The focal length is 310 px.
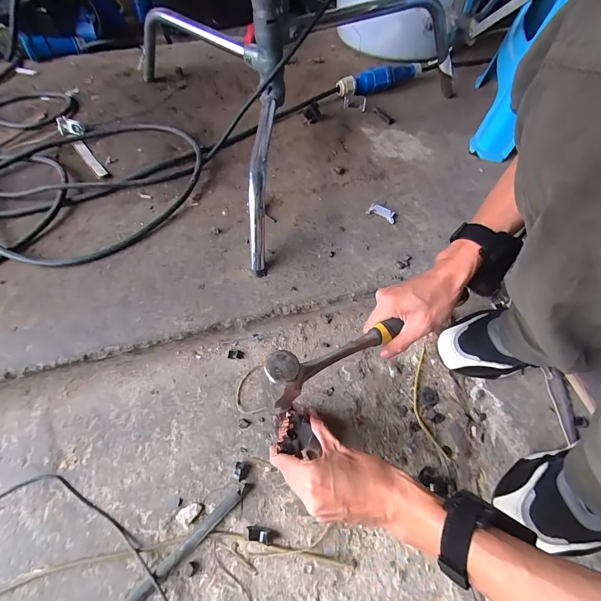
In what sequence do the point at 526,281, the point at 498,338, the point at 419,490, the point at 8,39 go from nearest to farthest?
the point at 526,281
the point at 419,490
the point at 498,338
the point at 8,39

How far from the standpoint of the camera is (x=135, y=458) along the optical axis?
0.42 m

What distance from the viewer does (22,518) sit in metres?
0.39

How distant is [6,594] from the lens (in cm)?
35.2

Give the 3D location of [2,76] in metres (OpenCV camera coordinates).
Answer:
(-0.852, -0.640, 0.886)

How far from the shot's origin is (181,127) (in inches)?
28.19

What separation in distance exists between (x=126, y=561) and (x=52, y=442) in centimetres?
19.5

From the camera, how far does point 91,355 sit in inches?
17.66

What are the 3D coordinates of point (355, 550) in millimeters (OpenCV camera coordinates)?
(68, 313, 381)

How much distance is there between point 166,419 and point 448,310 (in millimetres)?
413

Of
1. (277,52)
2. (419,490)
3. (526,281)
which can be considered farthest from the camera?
(277,52)

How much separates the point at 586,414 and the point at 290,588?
1.568 ft

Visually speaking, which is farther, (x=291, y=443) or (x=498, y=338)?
(x=498, y=338)

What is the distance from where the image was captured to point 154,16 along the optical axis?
66.7 centimetres

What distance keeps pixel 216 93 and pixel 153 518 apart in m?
0.89

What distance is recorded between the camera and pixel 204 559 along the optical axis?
0.38m

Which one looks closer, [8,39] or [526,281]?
[526,281]

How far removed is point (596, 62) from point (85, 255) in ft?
2.05

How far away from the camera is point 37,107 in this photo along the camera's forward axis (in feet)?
2.52

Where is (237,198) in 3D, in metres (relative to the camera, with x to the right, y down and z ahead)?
(-0.125, -0.202, 0.610)

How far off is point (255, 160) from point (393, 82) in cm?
56.4

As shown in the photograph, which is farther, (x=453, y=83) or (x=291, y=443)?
(x=453, y=83)

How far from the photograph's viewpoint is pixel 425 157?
683 mm
